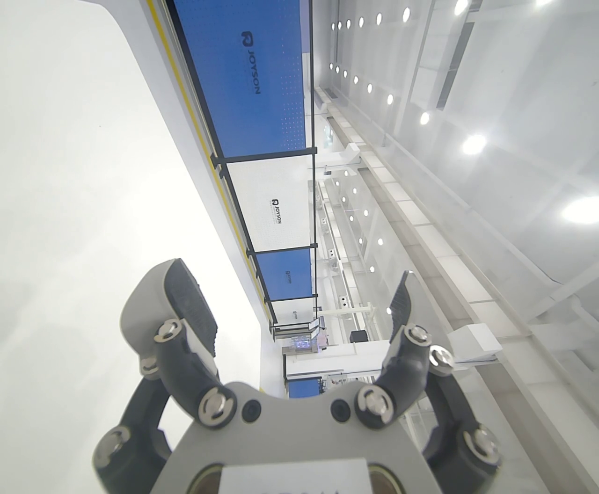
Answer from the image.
Range to point (436,69)?
(A) 5.60 m
(B) 9.65 m
(C) 1.89 m
(D) 3.25 m
D

How far does the camera sit from point (361,195)?
(A) 4.04 m
(B) 6.14 m
B

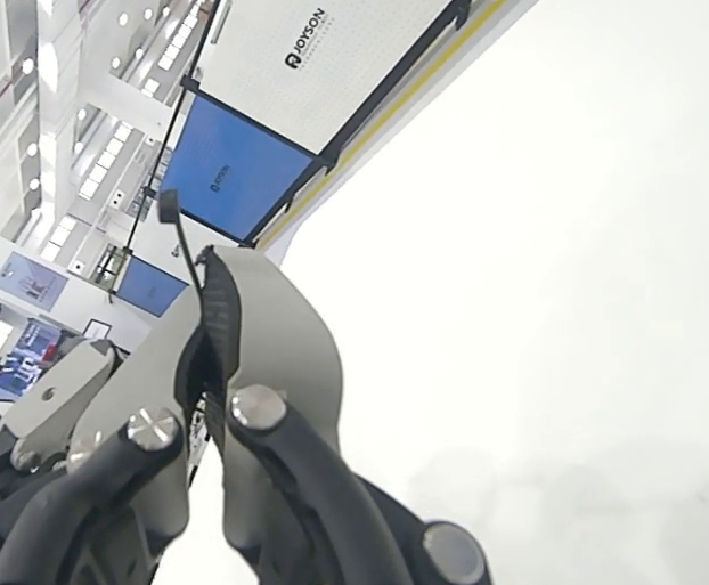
Range to point (500,538)?
(A) 0.16 m
(B) 0.32 m
(C) 0.23 m
C

How far does the camera sit from point (107,183)?
(A) 56.48 m
(B) 5.80 m
(C) 12.38 m
(D) 26.44 m
B

